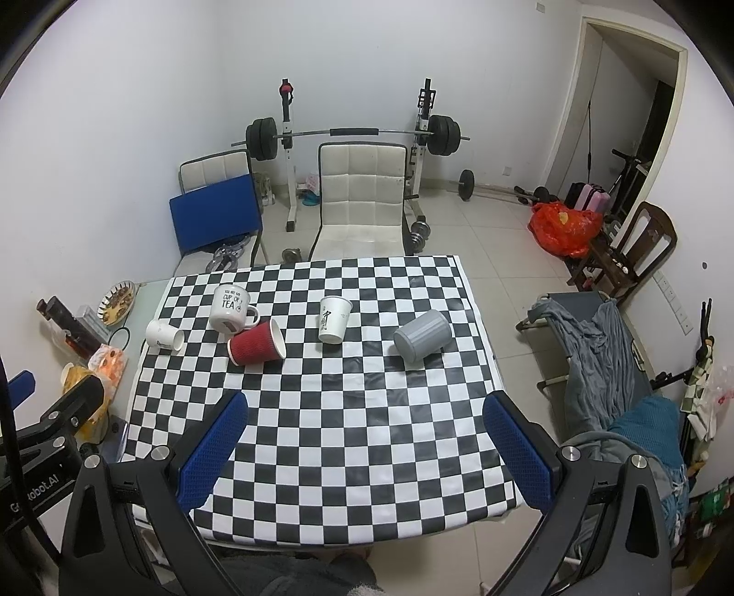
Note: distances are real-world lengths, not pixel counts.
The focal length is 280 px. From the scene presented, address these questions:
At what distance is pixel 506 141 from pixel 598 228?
3.823ft

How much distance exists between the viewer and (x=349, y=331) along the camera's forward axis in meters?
0.659

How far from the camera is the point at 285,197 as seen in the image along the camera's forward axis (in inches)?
91.54

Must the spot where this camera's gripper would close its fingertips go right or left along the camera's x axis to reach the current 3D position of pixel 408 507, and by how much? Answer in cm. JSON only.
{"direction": "right", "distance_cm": 8.0}

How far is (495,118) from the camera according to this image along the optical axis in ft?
6.180

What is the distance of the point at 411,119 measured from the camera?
1.910 meters

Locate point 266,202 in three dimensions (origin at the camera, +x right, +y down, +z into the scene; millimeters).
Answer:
(-873, -966, 2289)

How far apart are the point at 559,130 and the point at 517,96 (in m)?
0.660

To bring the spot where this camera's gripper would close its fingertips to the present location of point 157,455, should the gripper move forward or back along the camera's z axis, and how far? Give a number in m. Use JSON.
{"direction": "back", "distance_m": 0.066}

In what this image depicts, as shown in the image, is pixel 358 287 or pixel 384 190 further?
pixel 384 190

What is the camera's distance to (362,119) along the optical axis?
187.7 cm

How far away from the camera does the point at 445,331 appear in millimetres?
580

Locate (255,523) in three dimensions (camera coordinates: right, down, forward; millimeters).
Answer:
(-205, 397, 390)

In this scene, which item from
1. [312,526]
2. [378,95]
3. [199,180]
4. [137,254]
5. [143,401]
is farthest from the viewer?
[378,95]

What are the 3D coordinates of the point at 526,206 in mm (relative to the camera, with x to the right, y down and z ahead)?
(1721, -1118, 2518)

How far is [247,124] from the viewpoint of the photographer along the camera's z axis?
5.683ft

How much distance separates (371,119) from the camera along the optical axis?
188.5cm

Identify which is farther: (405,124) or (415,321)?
(405,124)

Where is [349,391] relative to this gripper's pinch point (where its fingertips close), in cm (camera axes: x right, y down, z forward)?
(-3.3, 12.9, 44.1)

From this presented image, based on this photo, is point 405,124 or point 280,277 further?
point 405,124

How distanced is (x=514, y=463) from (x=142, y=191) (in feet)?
4.528

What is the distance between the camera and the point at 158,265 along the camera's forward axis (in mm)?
1049

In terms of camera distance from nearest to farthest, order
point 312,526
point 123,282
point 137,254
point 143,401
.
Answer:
1. point 312,526
2. point 143,401
3. point 123,282
4. point 137,254

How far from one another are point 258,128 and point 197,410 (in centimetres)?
180.3

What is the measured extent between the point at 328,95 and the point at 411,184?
3.323 ft

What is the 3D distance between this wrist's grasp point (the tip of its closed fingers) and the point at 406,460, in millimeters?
442

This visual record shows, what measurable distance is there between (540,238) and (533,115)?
122.5 centimetres
